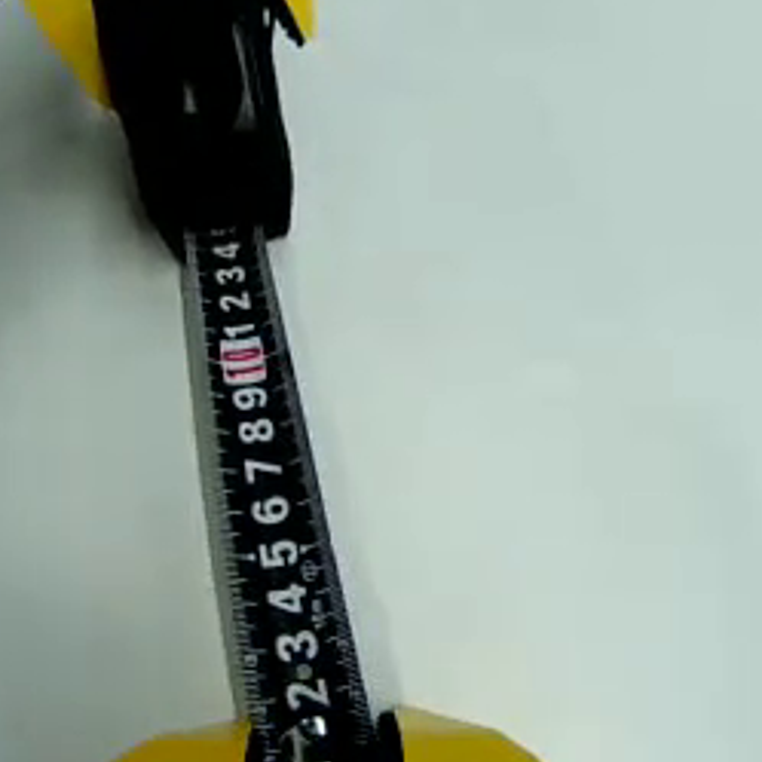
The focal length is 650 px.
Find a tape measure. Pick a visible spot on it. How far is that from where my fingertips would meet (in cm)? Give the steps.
Where the fingertips would meet: at (328, 717), depth ≈ 12.5 cm
Tape measure: at (292, 644), depth ≈ 12.7 cm
Forward = object depth − fingertip depth = 12.7 − 12.5 = 0.2 cm
Right of the fingertips ≈ -0.7 cm
Down from the fingertips ≈ -1.6 cm
Distance = √(forward² + right² + down²) = √(0.2² + (-0.7)² + (-1.6)²) = 1.8 cm
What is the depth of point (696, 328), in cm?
16.6
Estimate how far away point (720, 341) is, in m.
0.163
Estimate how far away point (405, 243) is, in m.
0.190
